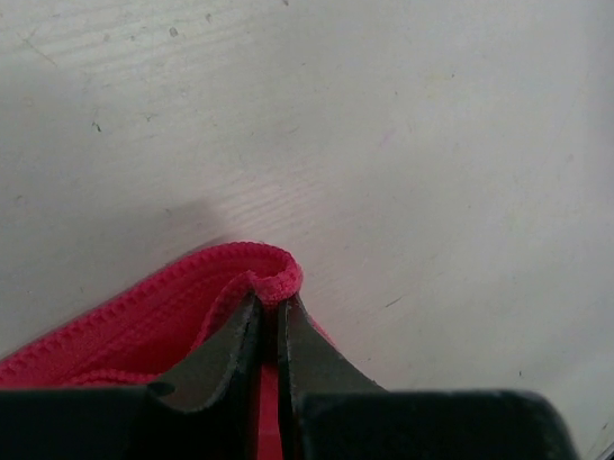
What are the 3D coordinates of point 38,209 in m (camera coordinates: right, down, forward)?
(-0.085, -0.006, 0.136)

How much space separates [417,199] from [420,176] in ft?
0.038

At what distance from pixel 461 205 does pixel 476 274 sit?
4.6 centimetres

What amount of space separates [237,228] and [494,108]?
0.151 m

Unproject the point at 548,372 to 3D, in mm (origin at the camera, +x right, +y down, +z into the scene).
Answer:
(176, 104, 323)

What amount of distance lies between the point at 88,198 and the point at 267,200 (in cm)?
6.5

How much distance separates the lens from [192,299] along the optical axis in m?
0.160

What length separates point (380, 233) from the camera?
0.686ft

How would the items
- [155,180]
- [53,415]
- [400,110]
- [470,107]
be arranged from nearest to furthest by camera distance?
1. [53,415]
2. [155,180]
3. [400,110]
4. [470,107]

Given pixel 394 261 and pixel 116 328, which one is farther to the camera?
pixel 394 261

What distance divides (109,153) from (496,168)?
0.641 feet

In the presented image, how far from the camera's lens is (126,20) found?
0.136 metres

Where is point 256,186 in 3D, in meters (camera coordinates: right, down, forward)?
(-0.020, -0.017, 0.172)

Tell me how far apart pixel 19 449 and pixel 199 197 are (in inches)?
5.32

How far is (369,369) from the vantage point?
22.7cm

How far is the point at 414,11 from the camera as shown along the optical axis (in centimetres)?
18.9

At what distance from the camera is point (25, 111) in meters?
0.128

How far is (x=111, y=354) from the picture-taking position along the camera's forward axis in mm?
154

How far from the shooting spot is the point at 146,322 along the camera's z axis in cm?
15.7

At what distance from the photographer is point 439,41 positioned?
20.0cm

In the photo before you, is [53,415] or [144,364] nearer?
[53,415]

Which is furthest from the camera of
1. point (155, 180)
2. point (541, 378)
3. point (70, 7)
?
point (541, 378)

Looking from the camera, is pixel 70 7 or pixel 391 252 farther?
pixel 391 252
